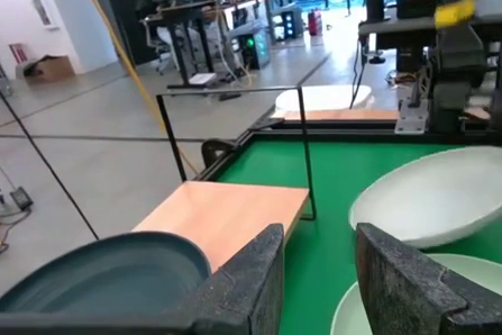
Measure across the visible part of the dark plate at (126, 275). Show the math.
Real size: about 17.4 cm
Opposite edges: (27, 276), (209, 271)
Size in the image = sqrt((209 - 27)^2 + (276 - 271)^2) = 182 px
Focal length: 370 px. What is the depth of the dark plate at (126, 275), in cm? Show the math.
Distance = focal length * real size / size in the image = 370 * 17.4 / 182 = 35.4 cm
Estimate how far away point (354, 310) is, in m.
0.338
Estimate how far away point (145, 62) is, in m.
5.186
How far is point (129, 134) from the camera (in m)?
3.271
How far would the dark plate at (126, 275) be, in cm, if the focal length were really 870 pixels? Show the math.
Distance = focal length * real size / size in the image = 870 * 17.4 / 182 = 83.2 cm
